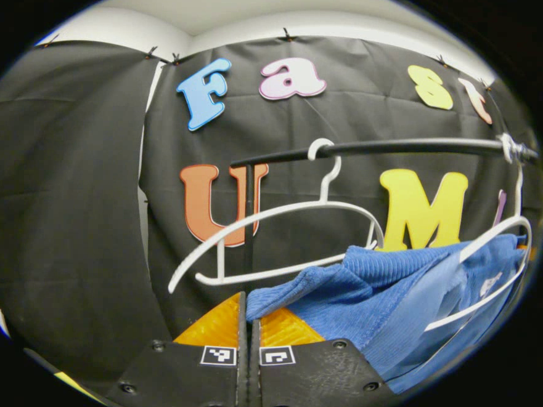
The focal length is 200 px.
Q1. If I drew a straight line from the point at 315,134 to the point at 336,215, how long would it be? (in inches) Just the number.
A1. 10.0

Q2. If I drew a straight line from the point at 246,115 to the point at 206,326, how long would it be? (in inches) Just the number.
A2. 23.9

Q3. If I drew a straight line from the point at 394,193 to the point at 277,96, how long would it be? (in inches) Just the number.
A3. 18.0

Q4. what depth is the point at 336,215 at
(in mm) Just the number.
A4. 492

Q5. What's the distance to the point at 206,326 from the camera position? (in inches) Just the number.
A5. 3.2

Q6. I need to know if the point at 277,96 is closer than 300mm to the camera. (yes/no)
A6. no

